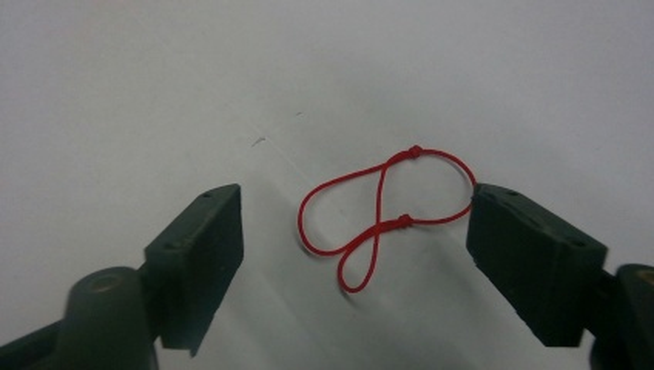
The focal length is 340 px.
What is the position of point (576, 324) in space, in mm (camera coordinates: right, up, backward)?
(49, -27, -65)

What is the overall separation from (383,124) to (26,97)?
148 mm

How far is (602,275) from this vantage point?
0.063 meters

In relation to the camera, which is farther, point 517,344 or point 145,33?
point 145,33

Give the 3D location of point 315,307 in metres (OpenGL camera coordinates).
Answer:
(-0.004, -0.040, -0.110)

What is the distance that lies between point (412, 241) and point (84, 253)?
4.58 inches

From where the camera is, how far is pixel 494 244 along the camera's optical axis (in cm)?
8.1

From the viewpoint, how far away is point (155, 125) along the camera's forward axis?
13.2 centimetres

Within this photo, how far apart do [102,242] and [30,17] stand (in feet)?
0.382

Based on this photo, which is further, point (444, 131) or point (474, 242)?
point (444, 131)

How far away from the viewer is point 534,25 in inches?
5.35

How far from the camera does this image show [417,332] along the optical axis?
10.6 cm

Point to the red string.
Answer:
(392,224)

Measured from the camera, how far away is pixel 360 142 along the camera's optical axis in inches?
4.93

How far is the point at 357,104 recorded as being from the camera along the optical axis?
13.0cm

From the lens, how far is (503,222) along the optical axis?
0.078m

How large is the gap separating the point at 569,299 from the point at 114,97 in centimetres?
16.3

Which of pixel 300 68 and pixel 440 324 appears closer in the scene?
pixel 440 324
